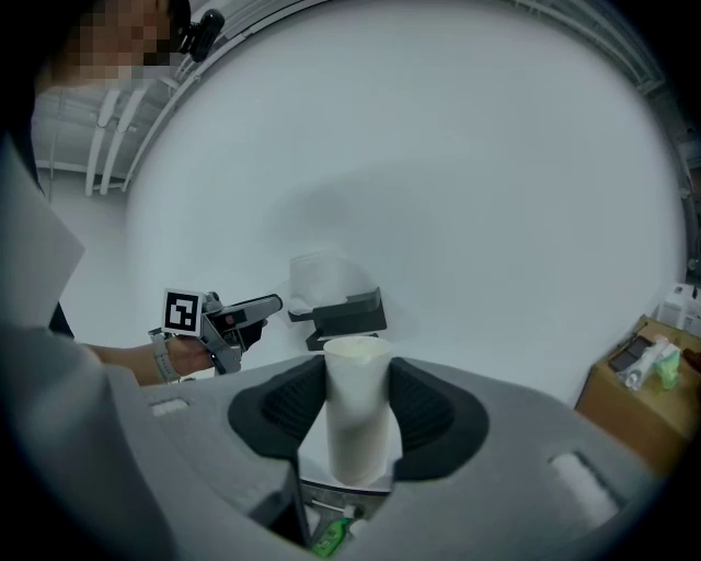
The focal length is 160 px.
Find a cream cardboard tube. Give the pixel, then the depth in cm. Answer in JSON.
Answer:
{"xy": [357, 401], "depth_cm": 9.4}

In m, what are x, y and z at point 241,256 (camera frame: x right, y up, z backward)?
(-0.309, 0.057, -0.411)

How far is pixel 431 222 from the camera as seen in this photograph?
0.986 feet

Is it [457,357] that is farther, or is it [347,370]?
[457,357]

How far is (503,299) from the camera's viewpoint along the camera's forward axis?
287mm

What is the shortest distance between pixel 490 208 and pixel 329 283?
360mm

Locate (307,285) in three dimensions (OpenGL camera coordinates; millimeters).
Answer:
(-81, -14, -292)

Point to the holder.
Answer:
[347, 318]

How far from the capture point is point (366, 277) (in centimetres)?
34.5

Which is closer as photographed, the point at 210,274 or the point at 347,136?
the point at 347,136

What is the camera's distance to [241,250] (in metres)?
0.409

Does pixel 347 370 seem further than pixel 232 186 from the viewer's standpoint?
No

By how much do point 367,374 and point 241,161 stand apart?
602 mm

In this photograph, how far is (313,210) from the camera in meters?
0.348

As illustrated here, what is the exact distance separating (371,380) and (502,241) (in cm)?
37.5

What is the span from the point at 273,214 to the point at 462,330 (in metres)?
0.519

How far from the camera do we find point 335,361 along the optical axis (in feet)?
0.313

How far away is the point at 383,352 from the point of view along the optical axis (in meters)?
0.097

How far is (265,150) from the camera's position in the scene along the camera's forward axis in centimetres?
35.5
